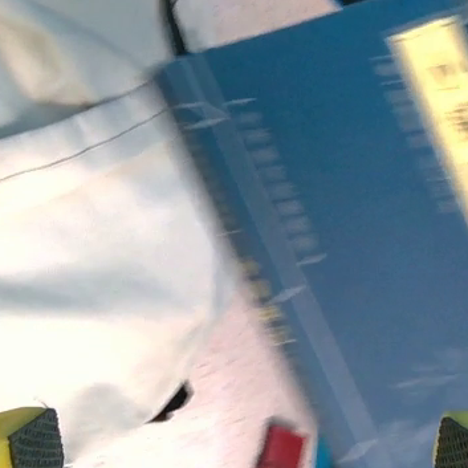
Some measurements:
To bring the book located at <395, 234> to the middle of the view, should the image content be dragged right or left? left
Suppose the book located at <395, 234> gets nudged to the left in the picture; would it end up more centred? yes
